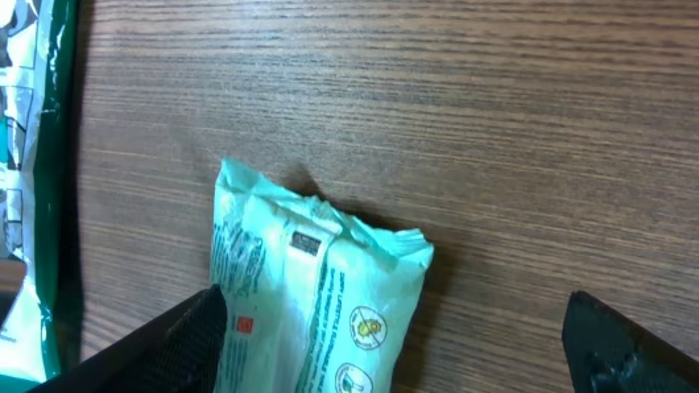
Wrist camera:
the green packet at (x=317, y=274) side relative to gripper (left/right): Left
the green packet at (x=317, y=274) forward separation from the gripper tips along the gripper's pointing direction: 0.031 metres
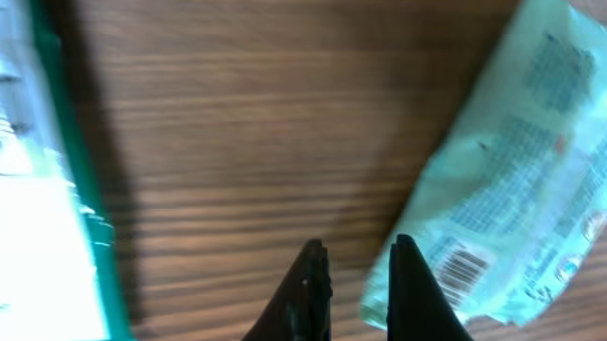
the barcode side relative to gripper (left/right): Right
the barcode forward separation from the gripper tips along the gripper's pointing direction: 0.039 metres
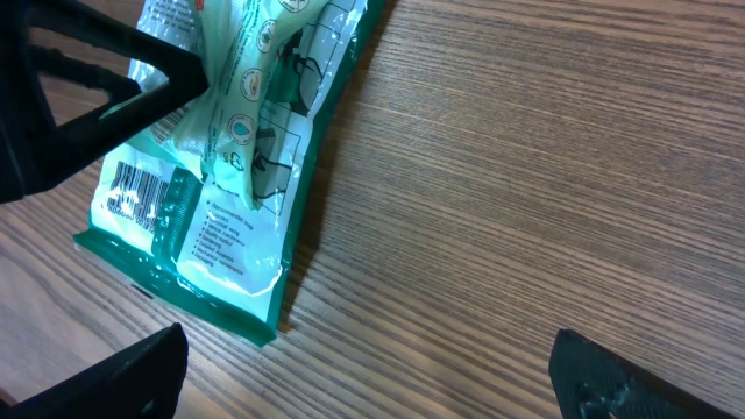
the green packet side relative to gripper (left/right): Left
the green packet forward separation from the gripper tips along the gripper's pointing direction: 0.103 metres
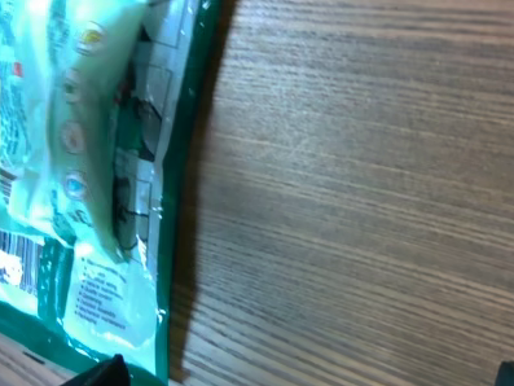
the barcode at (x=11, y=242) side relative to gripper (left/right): Left
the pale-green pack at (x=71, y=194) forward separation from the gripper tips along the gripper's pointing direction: 0.091 metres
